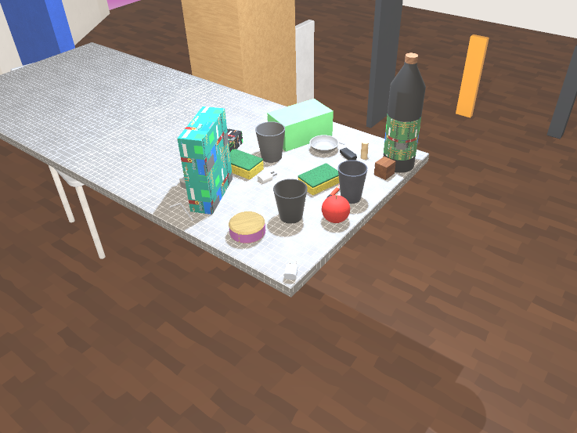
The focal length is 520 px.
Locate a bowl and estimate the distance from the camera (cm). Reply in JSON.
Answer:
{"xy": [324, 143], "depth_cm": 154.4}

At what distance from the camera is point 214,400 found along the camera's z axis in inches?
76.88

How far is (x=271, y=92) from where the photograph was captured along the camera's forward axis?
282.0 centimetres

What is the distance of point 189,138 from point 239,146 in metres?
0.383

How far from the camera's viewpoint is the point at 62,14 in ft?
8.344

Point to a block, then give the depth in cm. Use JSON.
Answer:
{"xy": [384, 167], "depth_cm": 137.8}

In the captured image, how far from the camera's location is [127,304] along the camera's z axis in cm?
234.1

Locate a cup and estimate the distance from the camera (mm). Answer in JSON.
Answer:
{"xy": [270, 142], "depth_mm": 1429}

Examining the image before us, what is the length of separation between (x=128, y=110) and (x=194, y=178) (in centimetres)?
66.0

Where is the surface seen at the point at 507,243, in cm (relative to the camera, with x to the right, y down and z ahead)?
(109.3, 13.7, 259.1)

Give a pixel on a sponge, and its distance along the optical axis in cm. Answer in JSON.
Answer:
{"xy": [319, 178], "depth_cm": 135.7}

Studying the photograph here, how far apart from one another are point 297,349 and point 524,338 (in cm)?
93.9

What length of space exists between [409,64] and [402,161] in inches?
10.22

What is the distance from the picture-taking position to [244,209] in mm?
1313

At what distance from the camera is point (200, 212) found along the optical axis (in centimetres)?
130.4

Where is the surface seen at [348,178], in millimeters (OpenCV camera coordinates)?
(144, -91, 1265)

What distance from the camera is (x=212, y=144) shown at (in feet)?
4.065

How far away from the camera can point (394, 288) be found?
237.4 centimetres

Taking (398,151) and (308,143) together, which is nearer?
(398,151)
